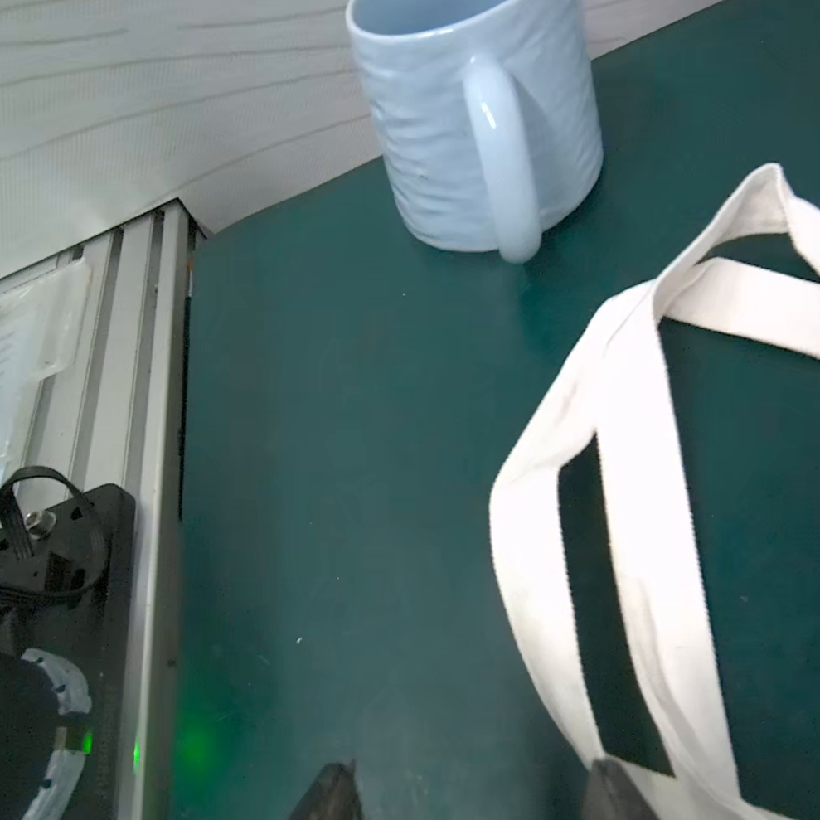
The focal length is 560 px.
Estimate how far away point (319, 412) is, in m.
0.247
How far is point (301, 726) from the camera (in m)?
0.180
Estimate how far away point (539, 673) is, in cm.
16.0
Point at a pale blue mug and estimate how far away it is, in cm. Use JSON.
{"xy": [472, 64], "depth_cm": 19.2}
